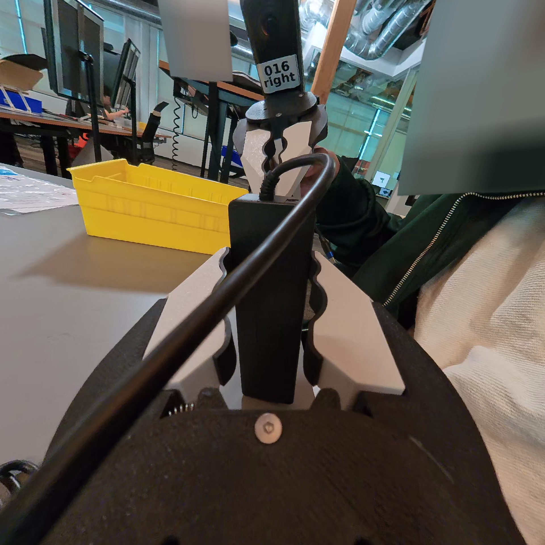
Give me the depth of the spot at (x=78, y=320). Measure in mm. 231
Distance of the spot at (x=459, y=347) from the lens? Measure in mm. 228
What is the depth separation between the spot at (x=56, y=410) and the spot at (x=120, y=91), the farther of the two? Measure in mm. 1052
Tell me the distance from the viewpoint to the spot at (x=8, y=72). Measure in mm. 1667
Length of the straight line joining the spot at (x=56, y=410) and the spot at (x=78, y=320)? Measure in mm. 97
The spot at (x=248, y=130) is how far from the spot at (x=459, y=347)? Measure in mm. 300
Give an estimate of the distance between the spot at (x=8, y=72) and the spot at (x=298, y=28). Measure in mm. 2748
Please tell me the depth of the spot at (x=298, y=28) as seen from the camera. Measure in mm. 193
